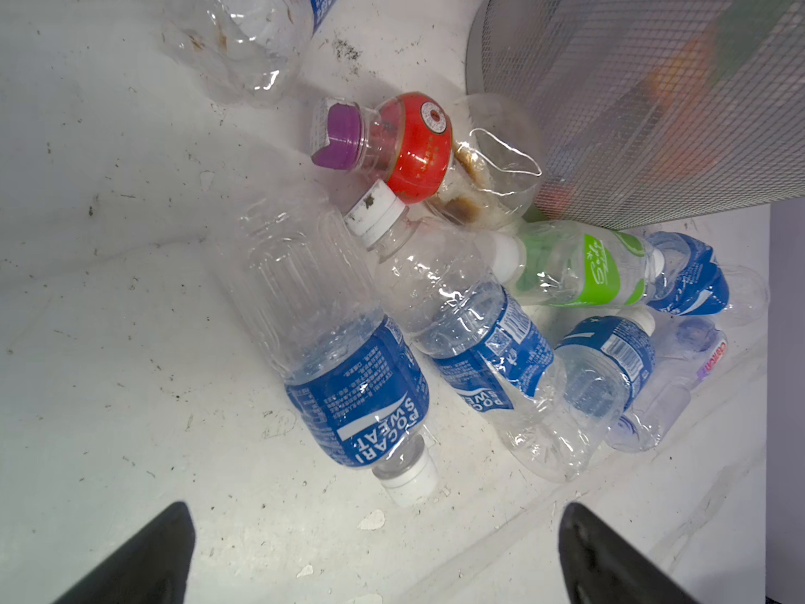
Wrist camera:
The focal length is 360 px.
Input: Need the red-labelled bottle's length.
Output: 7.5 centimeters
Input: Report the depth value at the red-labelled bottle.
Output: 19.2 centimeters
